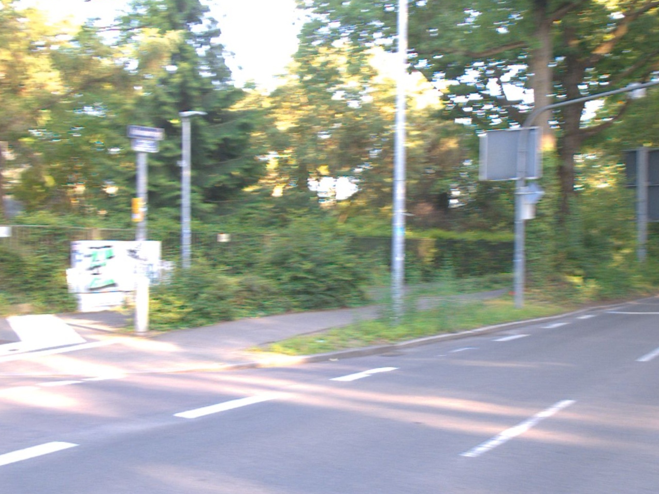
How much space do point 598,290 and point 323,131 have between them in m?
20.7

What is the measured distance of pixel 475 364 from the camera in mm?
12304

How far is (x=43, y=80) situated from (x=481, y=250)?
870 inches

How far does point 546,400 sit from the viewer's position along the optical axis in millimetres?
9226

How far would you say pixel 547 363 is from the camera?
1225 centimetres

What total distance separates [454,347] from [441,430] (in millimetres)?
7345

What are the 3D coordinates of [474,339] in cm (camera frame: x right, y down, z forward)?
(284, 172, 1624)

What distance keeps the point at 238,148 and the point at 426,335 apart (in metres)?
13.9

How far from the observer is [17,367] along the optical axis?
12.1 meters

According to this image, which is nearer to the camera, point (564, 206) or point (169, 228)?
point (169, 228)

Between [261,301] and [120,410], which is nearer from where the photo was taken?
[120,410]

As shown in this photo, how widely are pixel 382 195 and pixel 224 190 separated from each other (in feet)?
82.9

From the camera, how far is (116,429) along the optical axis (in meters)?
7.67

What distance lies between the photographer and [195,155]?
1018 inches

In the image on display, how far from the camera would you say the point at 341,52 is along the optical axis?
1997 cm

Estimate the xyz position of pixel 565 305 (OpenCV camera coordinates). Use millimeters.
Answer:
(6441, 1530, 22673)

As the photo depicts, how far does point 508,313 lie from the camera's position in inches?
783

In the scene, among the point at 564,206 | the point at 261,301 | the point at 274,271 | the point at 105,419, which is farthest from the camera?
the point at 564,206

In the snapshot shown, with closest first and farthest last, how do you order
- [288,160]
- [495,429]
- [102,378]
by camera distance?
[495,429], [102,378], [288,160]

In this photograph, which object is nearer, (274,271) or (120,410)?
(120,410)

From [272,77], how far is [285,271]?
89.8 feet

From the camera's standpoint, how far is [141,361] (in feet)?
41.6

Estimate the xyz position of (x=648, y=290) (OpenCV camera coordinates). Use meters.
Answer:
(11.75, 1.51, 30.48)
